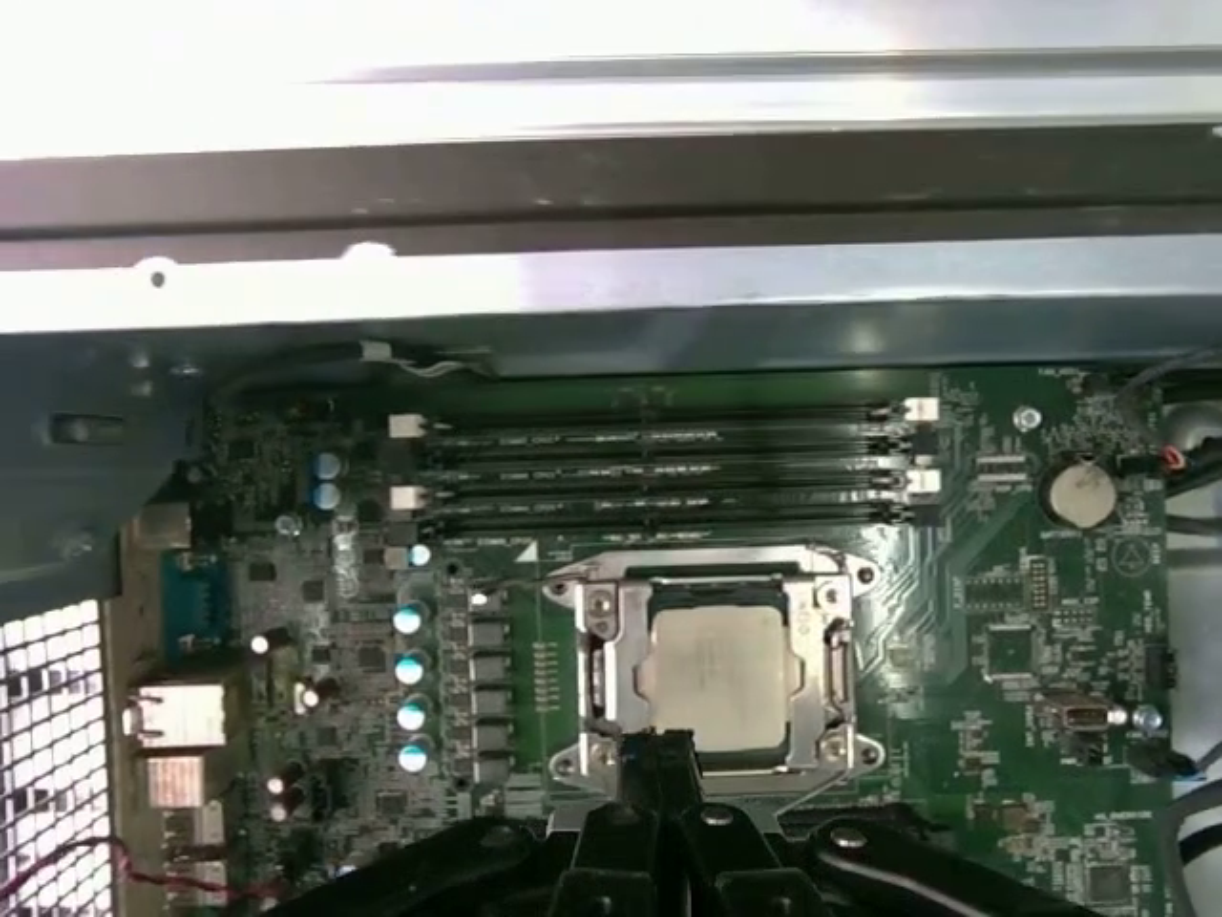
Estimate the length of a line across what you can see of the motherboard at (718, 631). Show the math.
Actual size ≈ 30.4 cm
Endpoints: (167, 618), (1165, 643)
Size in pixels = √((1165 - 167)² + (643 - 618)²) = 998 px
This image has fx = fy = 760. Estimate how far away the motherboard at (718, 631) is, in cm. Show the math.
Depth = focal length × actual size / size in pixels = 760 × 30.4 / 998 = 23.2 cm
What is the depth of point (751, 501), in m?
0.230
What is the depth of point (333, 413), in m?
0.230
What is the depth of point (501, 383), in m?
0.230
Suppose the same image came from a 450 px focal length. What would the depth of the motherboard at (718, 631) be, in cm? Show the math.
Depth = focal length × actual size / size in pixels = 450 × 30.4 / 998 = 13.7 cm
